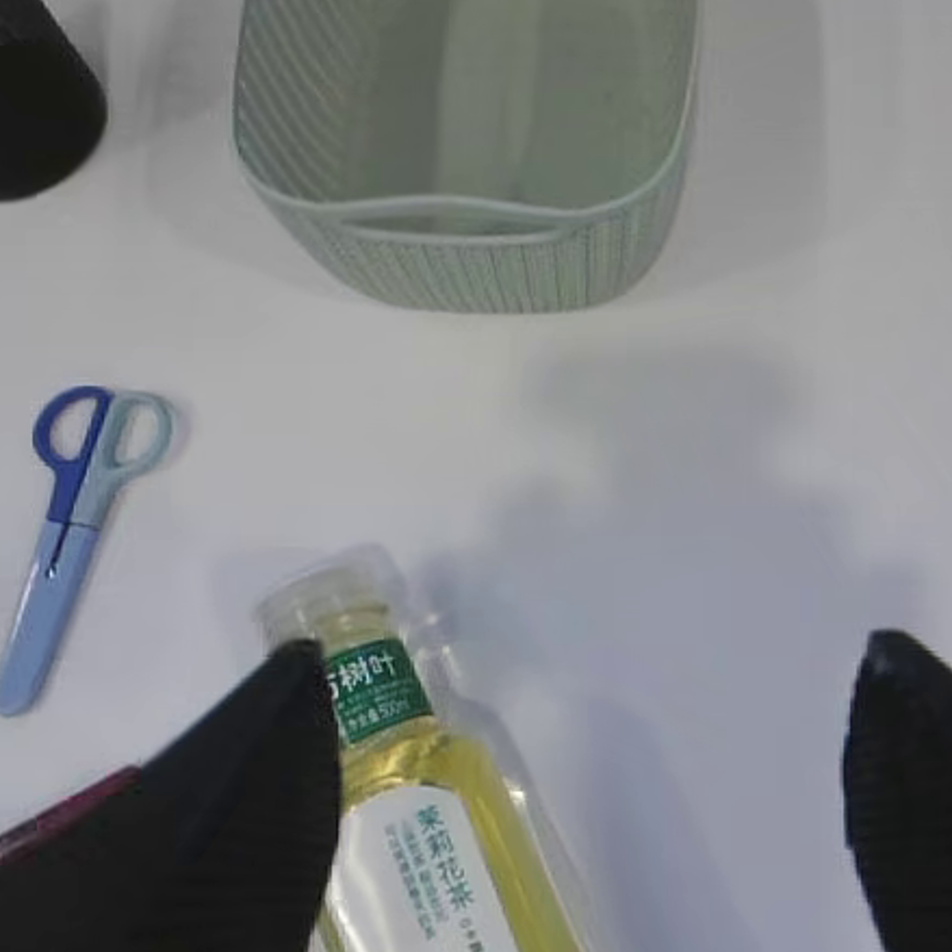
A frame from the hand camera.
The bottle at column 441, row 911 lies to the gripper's left.
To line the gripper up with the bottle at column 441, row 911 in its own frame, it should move 0.037 meters left and 0.157 meters down.
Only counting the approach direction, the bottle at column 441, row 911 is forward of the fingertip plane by 0.108 meters.
